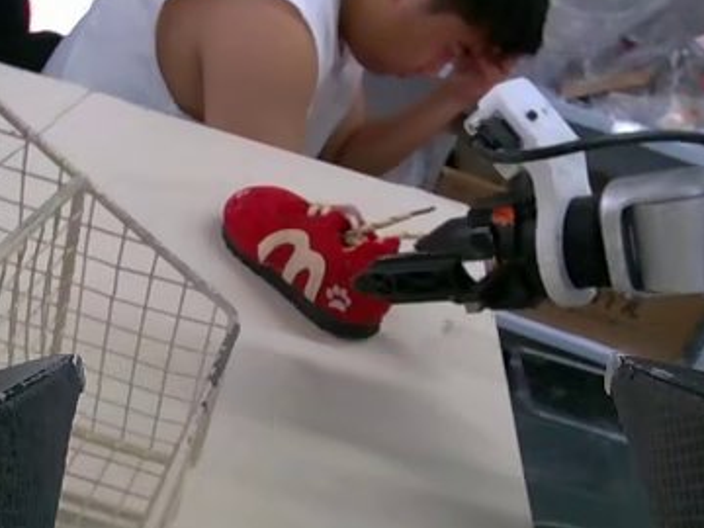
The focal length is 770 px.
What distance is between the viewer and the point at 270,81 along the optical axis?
810 millimetres

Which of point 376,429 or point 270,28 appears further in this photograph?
point 270,28

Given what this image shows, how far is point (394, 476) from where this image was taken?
401 millimetres

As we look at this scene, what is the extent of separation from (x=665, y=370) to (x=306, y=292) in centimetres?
40.3

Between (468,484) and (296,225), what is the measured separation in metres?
0.201

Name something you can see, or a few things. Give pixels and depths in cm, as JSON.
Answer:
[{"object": "person", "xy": [294, 30], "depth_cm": 81.3}]

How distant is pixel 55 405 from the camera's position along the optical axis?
3.44 inches

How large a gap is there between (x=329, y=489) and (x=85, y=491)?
4.73 inches

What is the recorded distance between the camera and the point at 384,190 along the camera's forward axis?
768 millimetres

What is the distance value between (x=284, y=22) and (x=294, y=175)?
7.44 inches

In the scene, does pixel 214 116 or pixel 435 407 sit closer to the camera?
pixel 435 407

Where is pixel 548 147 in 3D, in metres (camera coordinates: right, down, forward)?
(0.092, -0.054, 0.378)

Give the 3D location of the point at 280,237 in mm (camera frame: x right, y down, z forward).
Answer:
(-49, -17, 510)

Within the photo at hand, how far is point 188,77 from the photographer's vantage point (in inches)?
32.39

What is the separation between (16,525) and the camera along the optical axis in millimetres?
72

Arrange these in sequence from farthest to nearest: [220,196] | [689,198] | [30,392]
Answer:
[220,196] → [689,198] → [30,392]

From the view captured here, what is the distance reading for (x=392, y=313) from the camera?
546 millimetres

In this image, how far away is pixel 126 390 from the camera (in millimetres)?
383
